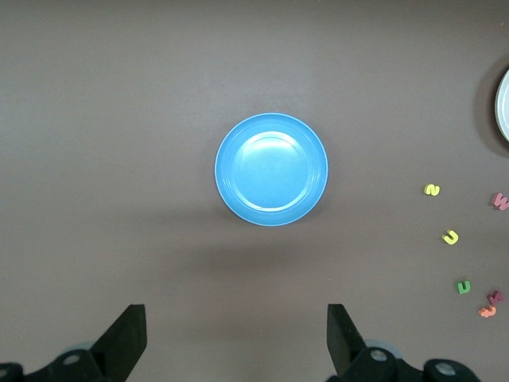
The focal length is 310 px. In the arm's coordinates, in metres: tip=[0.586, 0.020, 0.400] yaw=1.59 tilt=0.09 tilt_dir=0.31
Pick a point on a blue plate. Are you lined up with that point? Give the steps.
Blue plate: at (271, 159)
Where the gripper would land: (245, 191)
Offset right in the picture: about 0.047 m
Offset up in the picture: about 0.057 m
Picture right, in the arm's axes = (cos(yaw), sin(yaw)) = (cos(1.59), sin(1.59)) = (-0.019, 1.000)
Picture up, in the arm's axes = (-sin(yaw), cos(yaw)) = (-1.000, -0.019)
Move = offset right * picture right + offset up * picture up = 0.047 * (-0.019, 1.000) + 0.057 * (-1.000, -0.019) = (-0.058, 0.046) m
Goal = tip + move = (0.586, 0.020) + (-0.058, 0.046) = (0.528, 0.066) m
Distance to move = sqrt((-0.058)^2 + 0.046^2) = 0.074 m
Lined up (within 0.02 m)? 0.074 >= 0.02, so no
